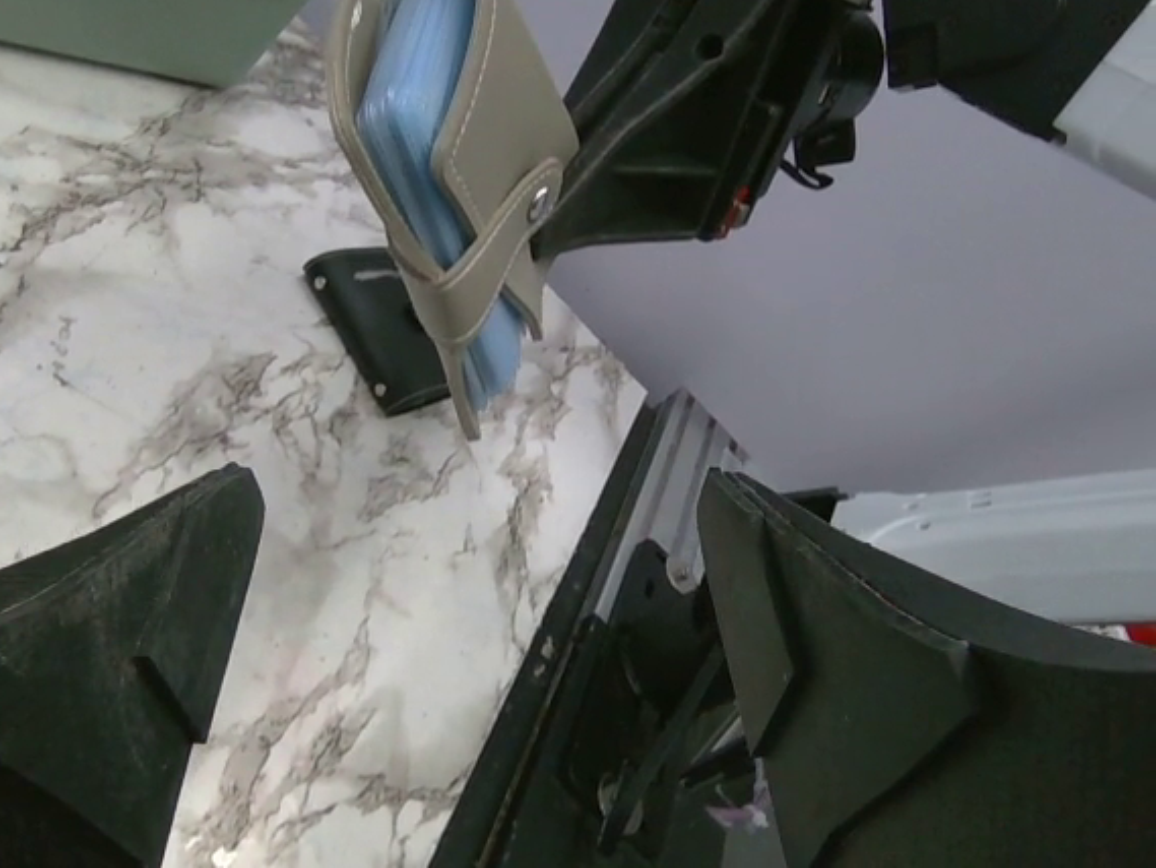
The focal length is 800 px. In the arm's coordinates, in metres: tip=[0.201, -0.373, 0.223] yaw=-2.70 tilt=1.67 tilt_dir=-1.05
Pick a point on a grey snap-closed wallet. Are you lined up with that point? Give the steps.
Grey snap-closed wallet: pixel (508, 141)
Going straight down, the gripper lands at: (90, 810)
Gap right in the picture ≈ -0.018 m (measured in the arm's xy plane; from this camera angle, the point appears right of the landing spot)
Gap up in the picture ≈ 0.073 m
Picture right, in the arm's axes = (cos(yaw), sin(yaw)) = (cos(-2.70), sin(-2.70)) = (-0.904, -0.427)
Picture up, in the arm's axes = (-sin(yaw), cos(yaw)) = (0.427, -0.904)
Move = gap right × picture right + gap up × picture up = -0.018 × (-0.904, -0.427) + 0.073 × (0.427, -0.904) = (0.047, -0.058) m
Goal = tip + move = (0.201, -0.373) + (0.047, -0.058) = (0.248, -0.431) m
Distance to move = √(0.047² + (-0.058)²) = 0.075 m
Lined up (within 0.02 m)? 0.075 ≥ 0.02, so no
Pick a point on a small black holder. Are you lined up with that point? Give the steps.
Small black holder: pixel (358, 289)
Going straight down, the gripper lands at: (90, 810)
Gap right in the picture ≈ 0.036 m
Gap up in the picture ≈ 0.288 m
Picture right, in the arm's axes = (cos(yaw), sin(yaw)) = (cos(-2.70), sin(-2.70)) = (-0.904, -0.427)
Picture up, in the arm's axes = (-sin(yaw), cos(yaw)) = (0.427, -0.904)
Move = gap right × picture right + gap up × picture up = 0.036 × (-0.904, -0.427) + 0.288 × (0.427, -0.904) = (0.090, -0.276) m
Goal = tip + move = (0.201, -0.373) + (0.090, -0.276) = (0.291, -0.649) m
Distance to move = √(0.090² + (-0.276)²) = 0.290 m
Lined up (within 0.02 m)? 0.290 ≥ 0.02, so no
